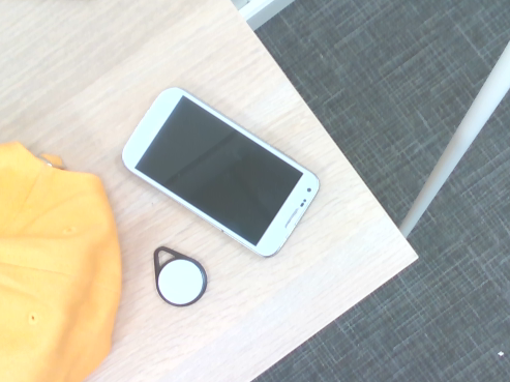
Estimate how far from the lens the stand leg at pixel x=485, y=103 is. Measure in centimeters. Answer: The camera is 56.6cm from the stand leg at pixel x=485, y=103.
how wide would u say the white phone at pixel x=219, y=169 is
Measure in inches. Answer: Maybe 2.8in.
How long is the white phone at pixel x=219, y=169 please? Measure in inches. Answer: Maybe 5.5in.
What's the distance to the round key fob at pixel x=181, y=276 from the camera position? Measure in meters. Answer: I'd estimate 0.469m.
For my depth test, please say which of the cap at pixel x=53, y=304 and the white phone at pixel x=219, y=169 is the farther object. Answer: The white phone, I'd say.
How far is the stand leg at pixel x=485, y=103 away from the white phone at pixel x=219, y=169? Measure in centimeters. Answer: Estimated: 25.1cm.
